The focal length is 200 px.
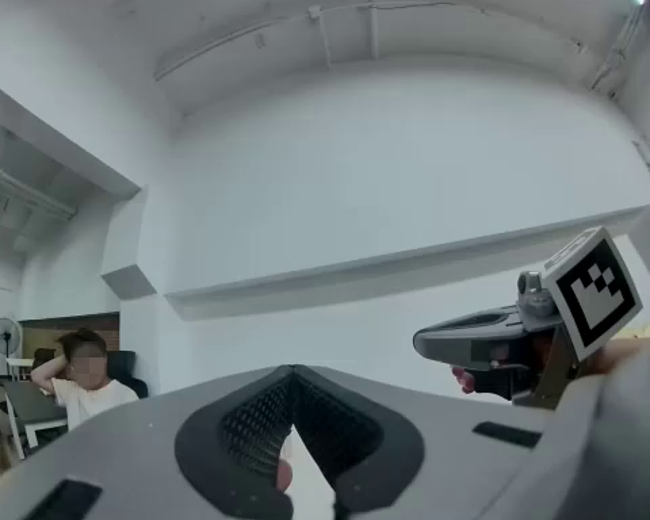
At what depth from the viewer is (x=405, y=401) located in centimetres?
6.9

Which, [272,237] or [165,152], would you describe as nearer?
[272,237]

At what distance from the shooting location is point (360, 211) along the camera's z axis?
2.886 feet

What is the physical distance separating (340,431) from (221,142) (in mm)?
1572

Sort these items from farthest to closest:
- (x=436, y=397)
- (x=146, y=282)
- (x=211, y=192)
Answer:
(x=211, y=192) > (x=146, y=282) > (x=436, y=397)

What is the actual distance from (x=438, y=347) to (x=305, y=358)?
0.830 metres

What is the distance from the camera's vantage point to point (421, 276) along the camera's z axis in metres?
0.923

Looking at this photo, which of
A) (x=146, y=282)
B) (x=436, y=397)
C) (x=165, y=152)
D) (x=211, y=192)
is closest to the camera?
(x=436, y=397)

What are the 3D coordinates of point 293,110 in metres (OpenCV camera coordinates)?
(-0.177, -0.980, 1.157)

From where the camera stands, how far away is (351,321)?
0.910m

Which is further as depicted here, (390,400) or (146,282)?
(146,282)

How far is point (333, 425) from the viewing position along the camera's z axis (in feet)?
0.237

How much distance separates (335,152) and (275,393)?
3.636 feet

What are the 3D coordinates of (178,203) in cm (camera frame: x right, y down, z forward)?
(-92.1, -37.3, 107.4)

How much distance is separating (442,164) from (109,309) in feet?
7.658

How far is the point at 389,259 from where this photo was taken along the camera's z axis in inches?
35.42

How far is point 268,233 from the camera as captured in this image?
35.85 inches

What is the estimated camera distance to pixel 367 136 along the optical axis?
1005mm

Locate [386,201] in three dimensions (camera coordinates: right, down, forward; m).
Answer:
(0.272, -0.257, 0.880)

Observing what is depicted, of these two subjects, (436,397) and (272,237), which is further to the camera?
(272,237)

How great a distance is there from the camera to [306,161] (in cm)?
100.5

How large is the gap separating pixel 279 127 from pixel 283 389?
1.381 metres

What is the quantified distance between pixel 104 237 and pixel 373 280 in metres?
1.963
